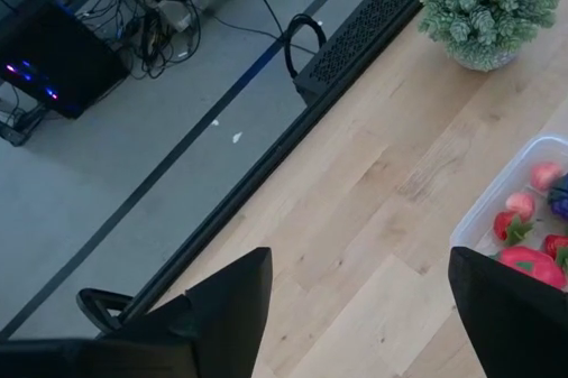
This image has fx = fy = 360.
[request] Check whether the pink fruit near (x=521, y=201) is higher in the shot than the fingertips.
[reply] yes
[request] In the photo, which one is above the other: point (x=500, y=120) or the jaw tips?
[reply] point (x=500, y=120)
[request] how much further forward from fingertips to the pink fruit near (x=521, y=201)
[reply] 26.6cm
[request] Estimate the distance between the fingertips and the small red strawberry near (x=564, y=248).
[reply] 32.2cm
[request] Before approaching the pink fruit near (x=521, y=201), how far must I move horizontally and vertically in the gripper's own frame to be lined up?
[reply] right 19.1cm, down 7.4cm
